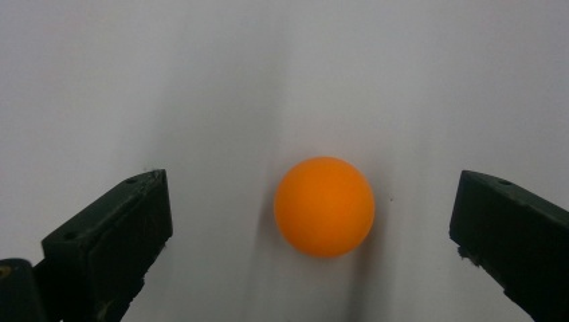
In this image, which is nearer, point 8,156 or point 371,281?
point 371,281

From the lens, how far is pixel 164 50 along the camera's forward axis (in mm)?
170

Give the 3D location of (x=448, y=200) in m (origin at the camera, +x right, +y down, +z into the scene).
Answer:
(0.076, 0.018, 0.134)

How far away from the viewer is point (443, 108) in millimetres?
141

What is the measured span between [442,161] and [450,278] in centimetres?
5.3

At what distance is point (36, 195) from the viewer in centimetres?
16.6

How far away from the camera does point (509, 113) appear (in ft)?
0.45

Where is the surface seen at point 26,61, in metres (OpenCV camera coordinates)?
(-0.163, -0.063, 0.183)

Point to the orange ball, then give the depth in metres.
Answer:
(324, 205), 0.106 metres

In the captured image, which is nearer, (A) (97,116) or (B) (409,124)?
(B) (409,124)

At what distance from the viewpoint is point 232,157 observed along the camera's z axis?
0.501 ft

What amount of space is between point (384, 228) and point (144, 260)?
10.4 centimetres

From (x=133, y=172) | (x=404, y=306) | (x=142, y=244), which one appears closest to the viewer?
(x=142, y=244)

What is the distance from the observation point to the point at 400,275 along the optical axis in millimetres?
132

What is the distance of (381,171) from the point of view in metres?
0.14

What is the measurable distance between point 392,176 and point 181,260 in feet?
0.37

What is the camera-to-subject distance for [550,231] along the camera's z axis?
6.3cm

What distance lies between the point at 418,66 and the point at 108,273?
0.502ft
